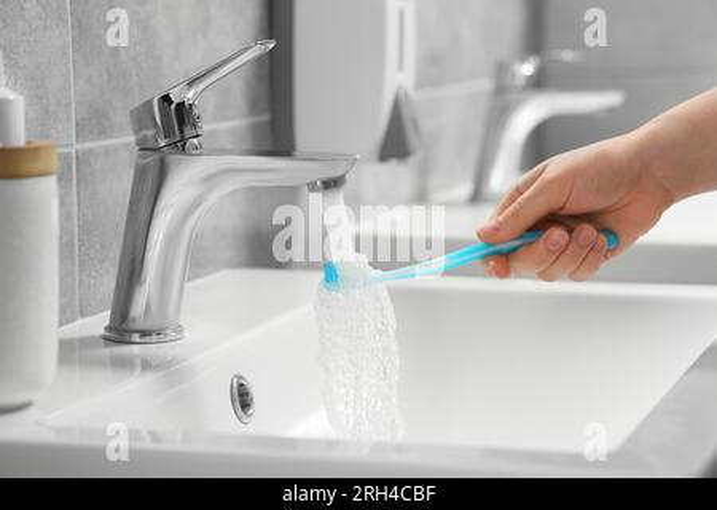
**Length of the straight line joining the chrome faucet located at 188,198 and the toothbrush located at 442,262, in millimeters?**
152 mm

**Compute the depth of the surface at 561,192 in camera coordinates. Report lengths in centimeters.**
117.4 cm

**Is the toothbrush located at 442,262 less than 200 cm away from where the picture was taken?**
yes

